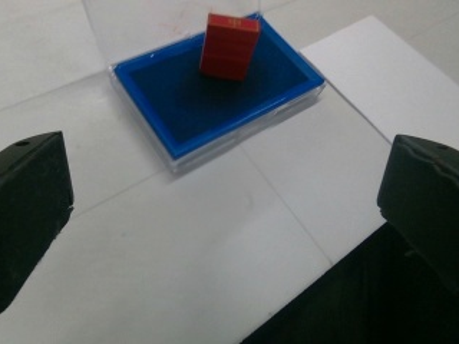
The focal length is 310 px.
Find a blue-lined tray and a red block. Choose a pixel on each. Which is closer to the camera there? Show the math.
Blue-lined tray: at (194, 106), depth: about 21.0 cm
Red block: at (231, 32), depth: about 18.8 cm
Compare the depths: 18.8 < 21.0
Closer to the camera: red block
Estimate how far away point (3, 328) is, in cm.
15.2
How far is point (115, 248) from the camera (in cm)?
17.6
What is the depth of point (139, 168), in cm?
20.0
